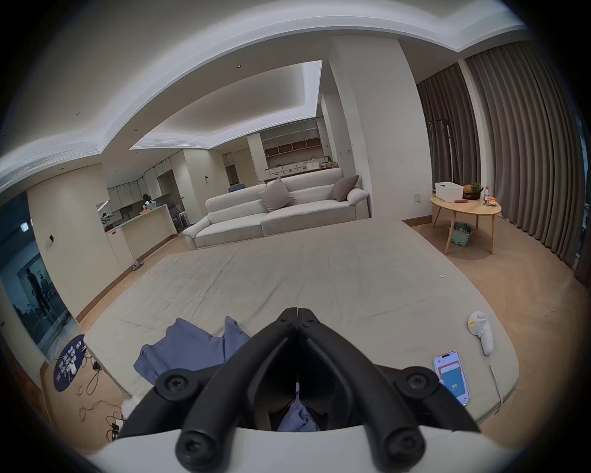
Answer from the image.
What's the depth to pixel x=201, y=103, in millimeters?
I'd estimate 2432 millimeters.
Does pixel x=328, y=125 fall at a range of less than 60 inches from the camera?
No.
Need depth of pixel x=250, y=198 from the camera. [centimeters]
The depth is 267.6 centimeters.
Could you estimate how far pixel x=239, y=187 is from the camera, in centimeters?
The camera is 385.0 centimeters from pixel x=239, y=187.
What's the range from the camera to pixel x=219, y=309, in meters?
0.600 meters from the camera.
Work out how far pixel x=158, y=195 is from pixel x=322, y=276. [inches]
It's about 257.3 inches.
